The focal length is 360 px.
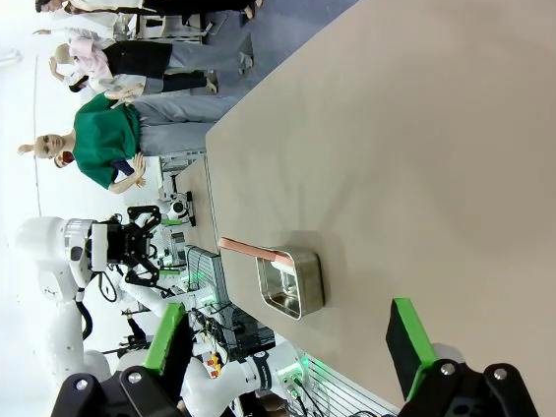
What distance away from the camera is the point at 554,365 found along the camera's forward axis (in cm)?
24.3

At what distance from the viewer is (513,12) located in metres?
0.244

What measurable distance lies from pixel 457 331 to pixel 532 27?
33.5 cm

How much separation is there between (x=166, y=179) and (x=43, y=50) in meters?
2.694

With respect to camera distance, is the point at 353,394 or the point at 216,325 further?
the point at 216,325

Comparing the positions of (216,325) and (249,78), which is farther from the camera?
(249,78)

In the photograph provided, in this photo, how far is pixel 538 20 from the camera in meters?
0.223

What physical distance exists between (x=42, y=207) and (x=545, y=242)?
4.677 meters

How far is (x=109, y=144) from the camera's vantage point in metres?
1.718

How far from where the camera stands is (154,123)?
186.3cm

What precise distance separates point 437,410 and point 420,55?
0.384m

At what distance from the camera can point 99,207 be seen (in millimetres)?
4029

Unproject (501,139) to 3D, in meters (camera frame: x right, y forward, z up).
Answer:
(0.211, 0.289, 0.068)

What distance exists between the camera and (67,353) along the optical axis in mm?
622

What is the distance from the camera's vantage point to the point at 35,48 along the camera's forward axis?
3.808 metres

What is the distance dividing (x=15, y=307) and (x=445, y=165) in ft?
15.796

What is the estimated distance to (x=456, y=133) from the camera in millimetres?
337

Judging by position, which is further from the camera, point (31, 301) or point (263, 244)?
point (31, 301)

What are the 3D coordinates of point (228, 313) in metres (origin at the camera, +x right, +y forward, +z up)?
(-0.305, 2.114, -0.639)

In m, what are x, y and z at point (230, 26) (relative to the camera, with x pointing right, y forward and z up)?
(-0.475, 3.176, 1.786)

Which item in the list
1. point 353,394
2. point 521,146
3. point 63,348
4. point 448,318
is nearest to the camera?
point 521,146

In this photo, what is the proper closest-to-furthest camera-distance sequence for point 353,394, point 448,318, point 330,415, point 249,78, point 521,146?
point 521,146
point 448,318
point 353,394
point 330,415
point 249,78

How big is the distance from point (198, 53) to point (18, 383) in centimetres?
446.5
